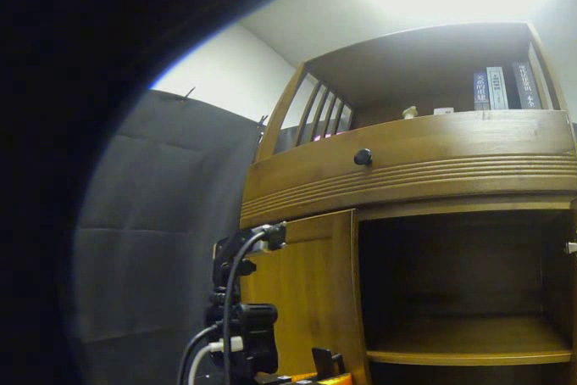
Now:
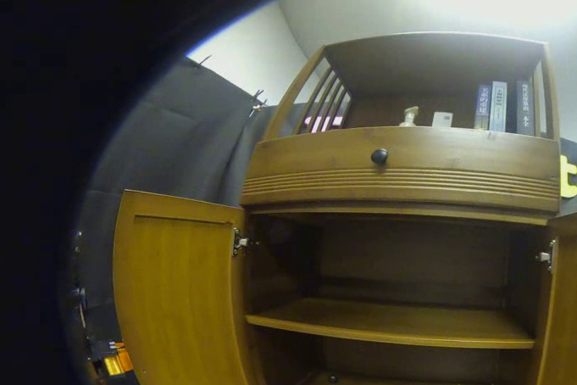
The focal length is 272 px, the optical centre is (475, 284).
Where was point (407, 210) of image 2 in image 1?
[401, 211]
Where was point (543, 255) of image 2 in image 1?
[571, 246]
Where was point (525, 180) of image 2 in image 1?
[535, 158]
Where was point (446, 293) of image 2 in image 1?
[478, 302]
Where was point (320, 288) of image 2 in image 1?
hidden
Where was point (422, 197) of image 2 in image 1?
[415, 193]
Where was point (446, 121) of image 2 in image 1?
[448, 117]
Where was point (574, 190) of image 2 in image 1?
out of view
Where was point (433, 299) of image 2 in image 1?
[465, 310]
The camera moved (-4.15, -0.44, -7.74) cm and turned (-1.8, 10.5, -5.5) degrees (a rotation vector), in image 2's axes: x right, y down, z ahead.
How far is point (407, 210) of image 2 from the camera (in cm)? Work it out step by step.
In image 1: (401, 211)
Lens distortion: too large to triangulate
Depth by eye ≈ 38.5 cm
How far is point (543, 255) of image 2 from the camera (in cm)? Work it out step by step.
In image 1: (571, 246)
Lens distortion: too large to triangulate
Depth by eye ≈ 42.3 cm
